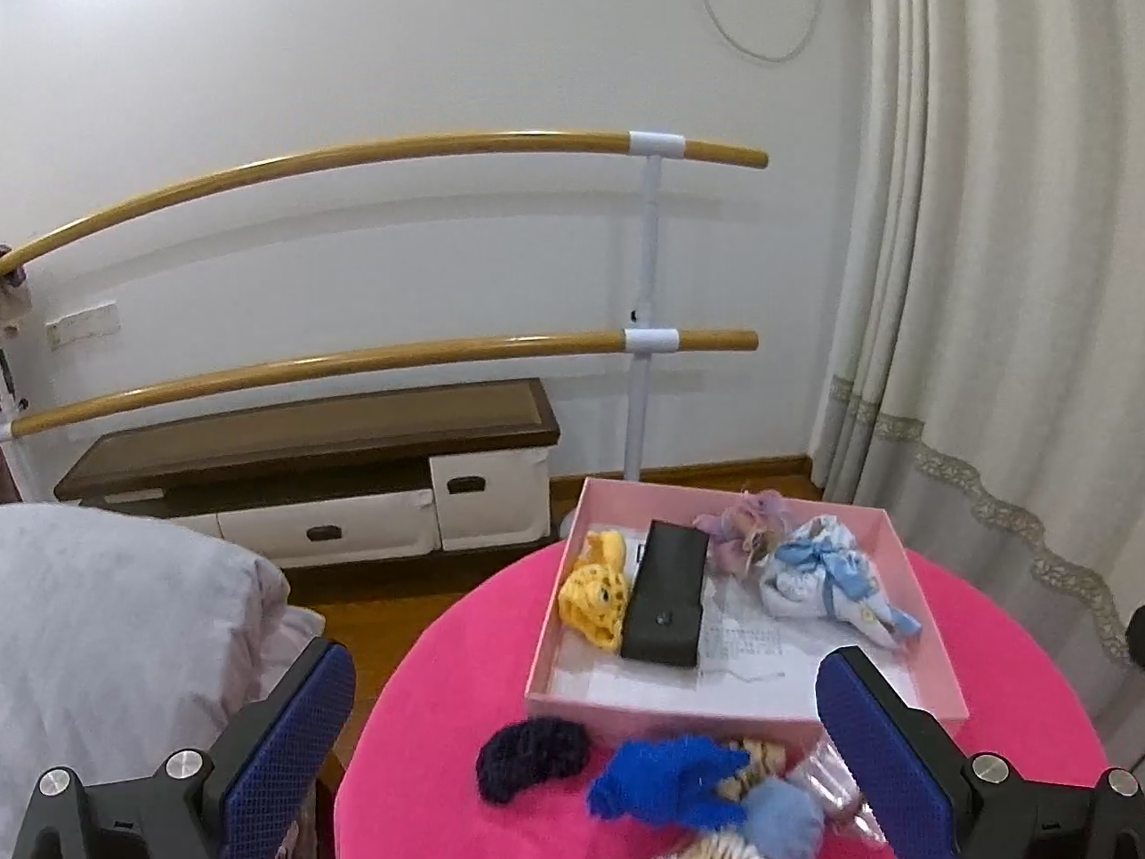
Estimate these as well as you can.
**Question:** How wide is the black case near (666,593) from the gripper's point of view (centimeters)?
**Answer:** approx. 5.7 centimeters

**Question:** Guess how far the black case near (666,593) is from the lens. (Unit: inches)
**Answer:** approx. 17.4 inches

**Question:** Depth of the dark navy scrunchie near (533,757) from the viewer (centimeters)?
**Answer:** approx. 33.2 centimeters

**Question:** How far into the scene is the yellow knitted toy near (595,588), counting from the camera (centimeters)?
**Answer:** approx. 43.2 centimeters

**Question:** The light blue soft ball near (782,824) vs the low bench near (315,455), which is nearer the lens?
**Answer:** the light blue soft ball

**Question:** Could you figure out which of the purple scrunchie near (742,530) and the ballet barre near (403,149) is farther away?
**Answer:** the ballet barre

